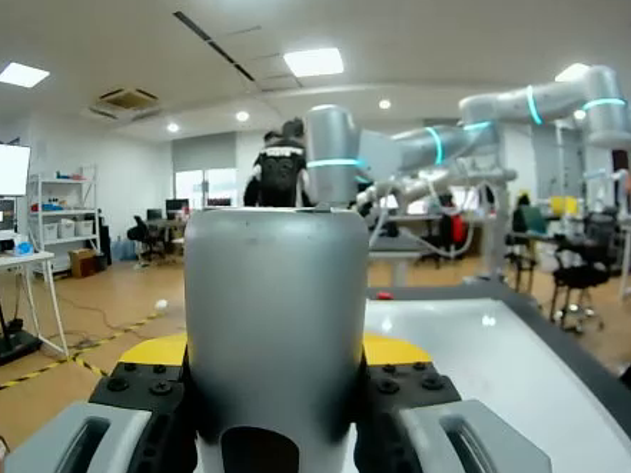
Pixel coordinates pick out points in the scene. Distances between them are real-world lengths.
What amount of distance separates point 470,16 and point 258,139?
405.2 centimetres

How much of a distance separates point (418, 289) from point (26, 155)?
2392mm

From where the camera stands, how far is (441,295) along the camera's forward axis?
0.770m

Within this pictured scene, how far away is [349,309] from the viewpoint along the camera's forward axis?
0.256ft

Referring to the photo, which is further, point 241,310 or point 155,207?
point 155,207

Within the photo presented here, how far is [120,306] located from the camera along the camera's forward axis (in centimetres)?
254.3

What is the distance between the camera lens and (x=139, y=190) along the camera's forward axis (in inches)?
191.70

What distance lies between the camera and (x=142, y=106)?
3.669m

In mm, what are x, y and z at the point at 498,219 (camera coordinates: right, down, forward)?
(1457, -98, 2089)

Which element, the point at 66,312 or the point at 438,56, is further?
the point at 438,56

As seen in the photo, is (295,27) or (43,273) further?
(43,273)

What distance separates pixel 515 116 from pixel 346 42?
263.0cm

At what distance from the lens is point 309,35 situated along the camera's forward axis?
246.1cm

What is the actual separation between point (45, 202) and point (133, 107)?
6.569 ft

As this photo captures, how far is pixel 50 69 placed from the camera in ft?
6.435

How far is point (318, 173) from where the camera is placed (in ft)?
1.858

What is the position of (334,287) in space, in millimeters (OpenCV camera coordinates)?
(5, 13, 74)
